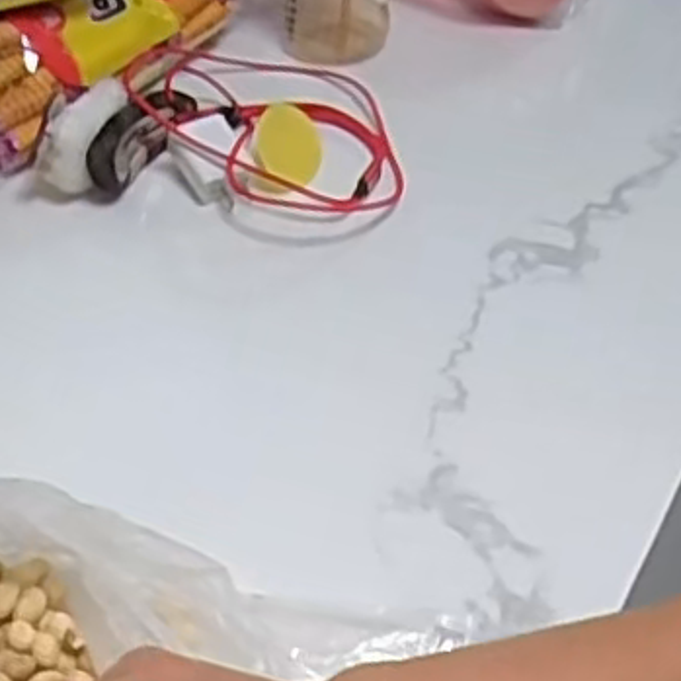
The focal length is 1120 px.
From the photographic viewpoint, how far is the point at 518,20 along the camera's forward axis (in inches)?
32.56

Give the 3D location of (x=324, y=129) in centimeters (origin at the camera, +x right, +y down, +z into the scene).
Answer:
(-1.0, -14.0, 73.4)

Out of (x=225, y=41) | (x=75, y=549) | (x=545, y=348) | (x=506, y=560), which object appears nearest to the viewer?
(x=75, y=549)

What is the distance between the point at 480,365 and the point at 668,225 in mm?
161

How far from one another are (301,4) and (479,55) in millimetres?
144

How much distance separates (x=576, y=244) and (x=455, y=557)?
0.230 m

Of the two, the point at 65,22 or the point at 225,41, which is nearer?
the point at 65,22

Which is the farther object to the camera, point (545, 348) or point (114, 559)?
point (545, 348)

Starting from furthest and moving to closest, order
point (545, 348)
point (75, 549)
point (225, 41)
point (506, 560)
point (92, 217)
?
point (225, 41), point (92, 217), point (545, 348), point (506, 560), point (75, 549)

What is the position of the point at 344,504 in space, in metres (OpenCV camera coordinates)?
(0.002, 0.092, 0.638)

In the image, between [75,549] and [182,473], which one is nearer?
[75,549]

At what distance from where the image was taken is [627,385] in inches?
22.46

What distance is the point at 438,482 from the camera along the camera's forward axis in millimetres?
519

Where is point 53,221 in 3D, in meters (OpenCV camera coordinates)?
(-0.174, -0.072, 0.668)

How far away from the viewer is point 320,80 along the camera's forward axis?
780 millimetres

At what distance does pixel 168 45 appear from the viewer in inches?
30.09

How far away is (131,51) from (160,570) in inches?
17.00

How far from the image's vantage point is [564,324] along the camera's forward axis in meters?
0.599

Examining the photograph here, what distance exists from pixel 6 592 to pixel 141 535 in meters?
0.062

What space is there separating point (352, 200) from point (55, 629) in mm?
310

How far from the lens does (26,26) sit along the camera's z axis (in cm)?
69.3

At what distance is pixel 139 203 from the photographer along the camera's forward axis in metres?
0.683

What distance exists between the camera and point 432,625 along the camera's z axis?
45.2 cm
